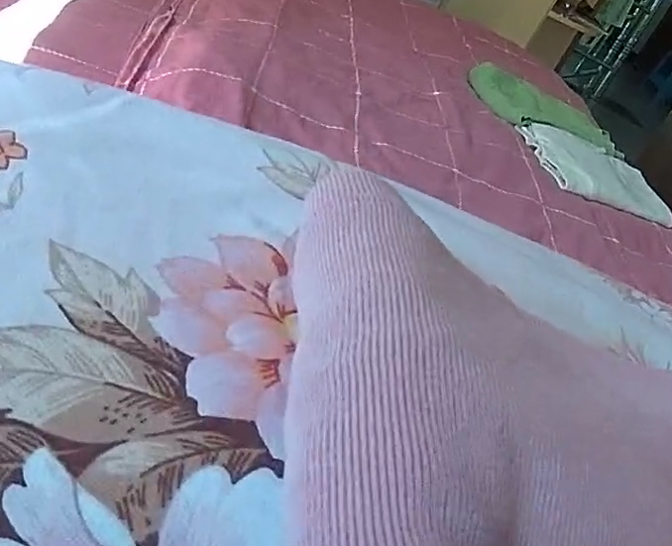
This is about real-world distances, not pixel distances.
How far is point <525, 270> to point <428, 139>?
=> 80.0 centimeters
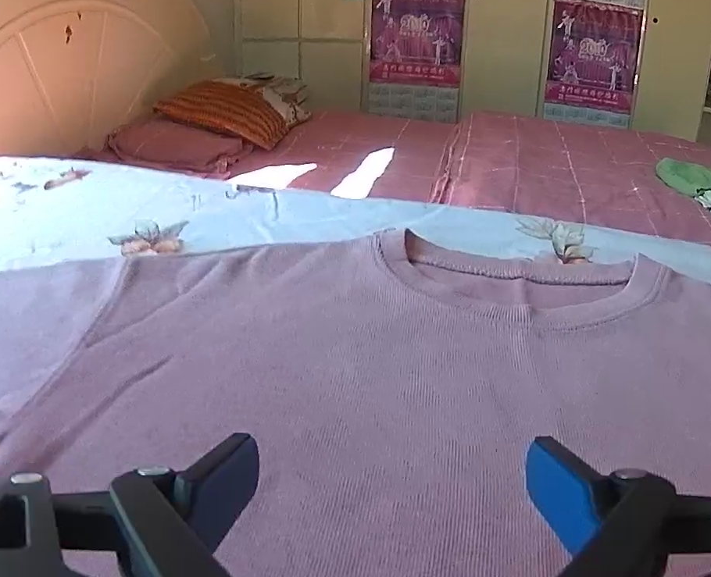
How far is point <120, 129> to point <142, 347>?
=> 149.9 centimeters
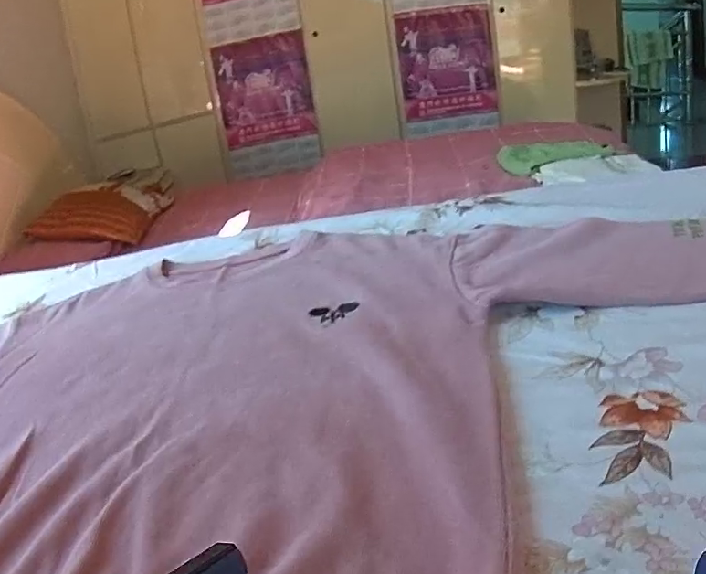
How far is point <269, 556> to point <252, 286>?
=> 31.9 centimeters
